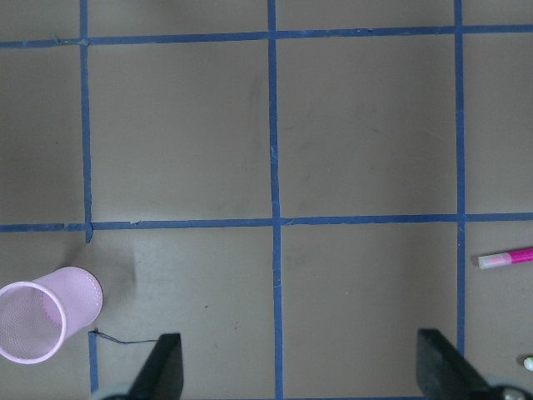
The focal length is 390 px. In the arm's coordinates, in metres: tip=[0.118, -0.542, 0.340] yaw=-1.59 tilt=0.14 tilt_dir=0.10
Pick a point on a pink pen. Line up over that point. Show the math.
Pink pen: pixel (517, 256)
Spot straight below the gripper: (283, 251)
Gap right in the image ≈ 0.296 m
Gap up in the image ≈ -0.009 m
Image right, in the arm's axes = (cos(yaw), sin(yaw)) = (cos(-1.59), sin(-1.59)) = (-0.019, -1.000)
Image up, in the arm's axes = (-sin(yaw), cos(yaw)) = (1.000, -0.019)
Move = gap right × image right + gap up × image up = 0.296 × (-0.019, -1.000) + (-0.009) × (1.000, -0.019) = (-0.015, -0.296) m
Goal = tip + move = (0.118, -0.542) + (-0.015, -0.296) = (0.103, -0.838) m
Length of the move = √((-0.015)² + (-0.296)²) = 0.296 m
Lined up before the move (within 0.02 m)? 0.296 ≥ 0.02, so no
